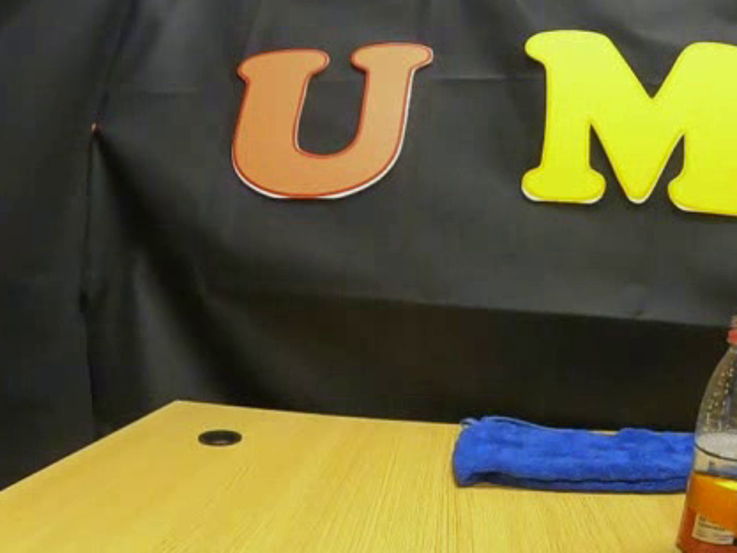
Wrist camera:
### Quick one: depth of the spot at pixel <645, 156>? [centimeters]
About 65cm.

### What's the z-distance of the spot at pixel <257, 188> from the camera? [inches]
About 32in.

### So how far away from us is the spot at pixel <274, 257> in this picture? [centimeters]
About 79cm.

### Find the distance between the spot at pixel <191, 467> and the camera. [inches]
About 21in.

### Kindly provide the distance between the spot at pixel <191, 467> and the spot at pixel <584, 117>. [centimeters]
About 67cm.

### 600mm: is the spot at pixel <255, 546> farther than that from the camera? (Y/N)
N.

